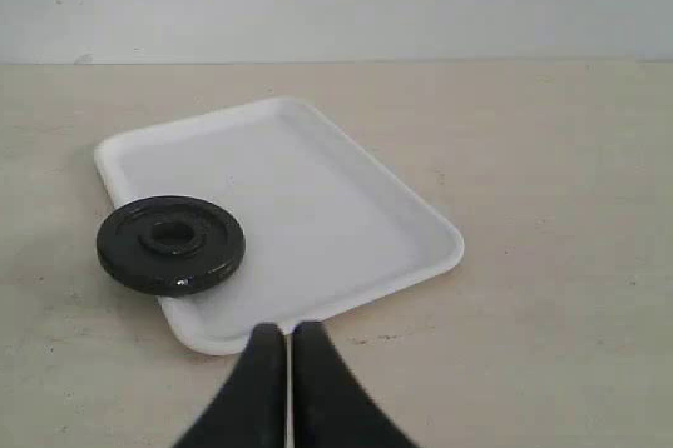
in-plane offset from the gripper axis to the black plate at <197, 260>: 5.5 centimeters to the left / 9.6 centimeters down.
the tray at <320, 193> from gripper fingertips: 35.5 centimeters.
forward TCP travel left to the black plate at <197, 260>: 24.0 centimeters.
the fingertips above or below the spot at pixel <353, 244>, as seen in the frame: Below.
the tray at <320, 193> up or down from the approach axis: Down.
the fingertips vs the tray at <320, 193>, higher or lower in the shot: Lower.
